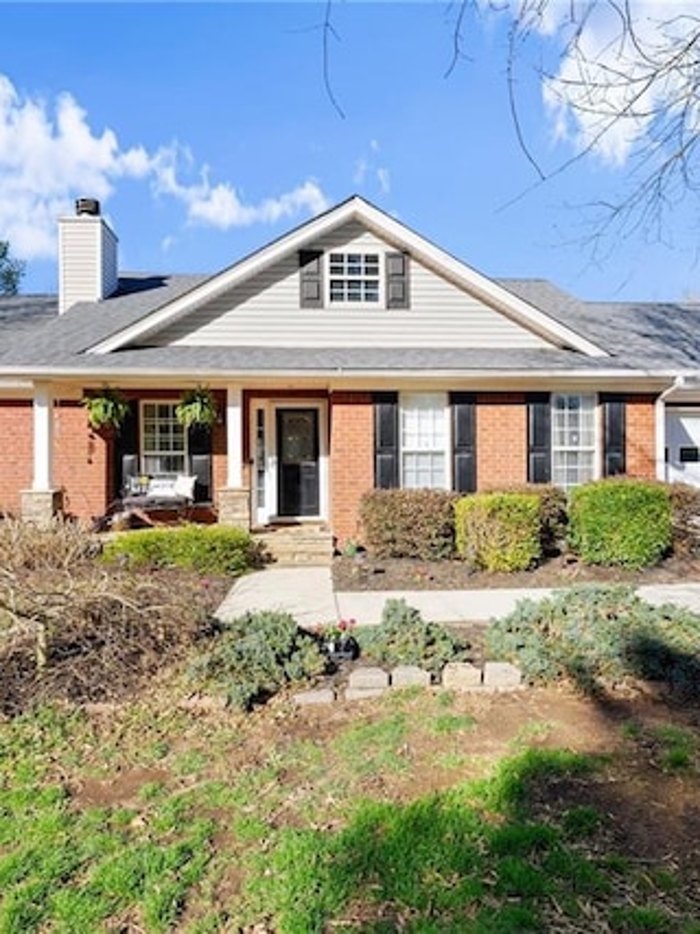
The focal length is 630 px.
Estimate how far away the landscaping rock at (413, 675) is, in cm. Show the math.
Endpoints: (390, 677), (432, 676)
Real size ≈ 31.9 cm
Apparent size = √((432 − 390)² + (677 − 676)²) = 42 px
Depth = focal length × real size ÷ apparent size = 630 × 31.9 ÷ 42 = 478.5 cm
